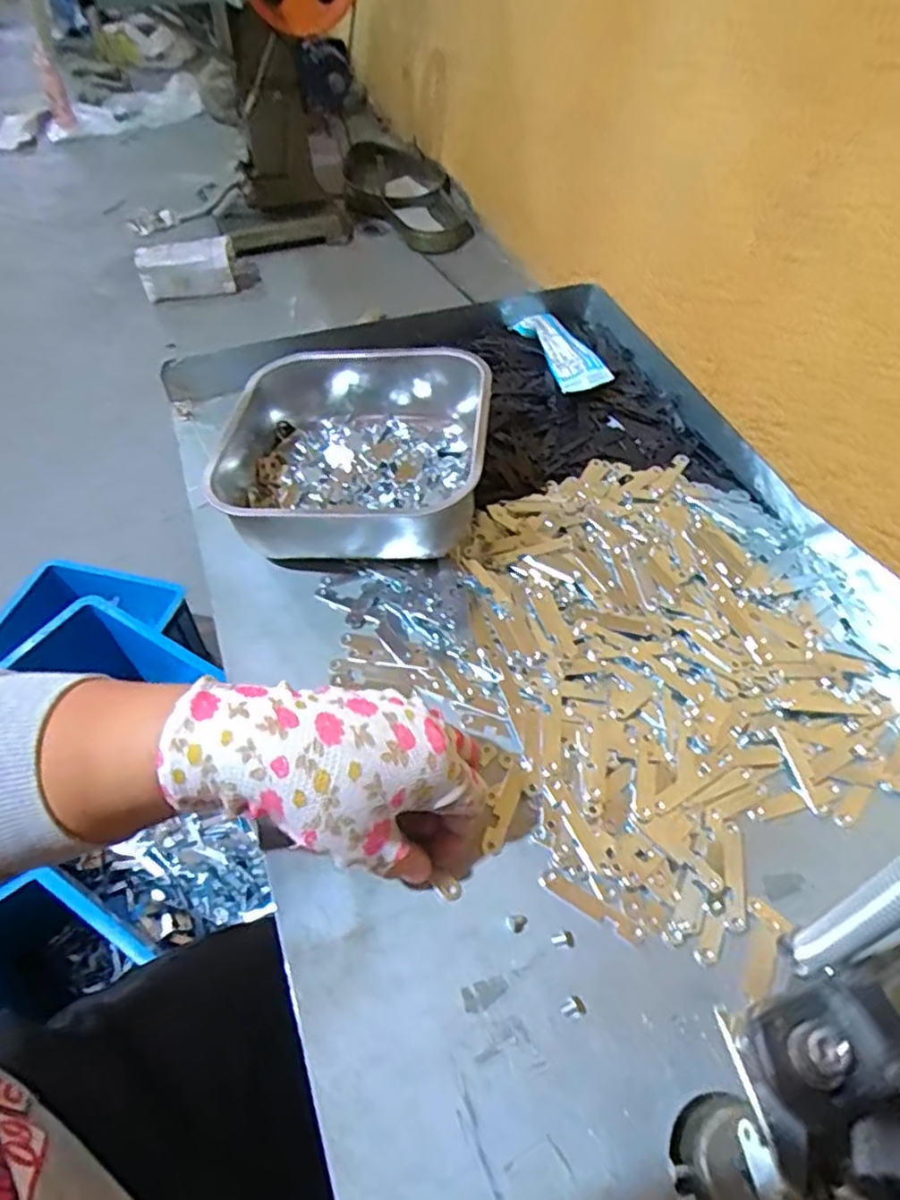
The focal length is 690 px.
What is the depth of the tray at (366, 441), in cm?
49.4
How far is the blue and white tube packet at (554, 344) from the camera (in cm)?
60.8
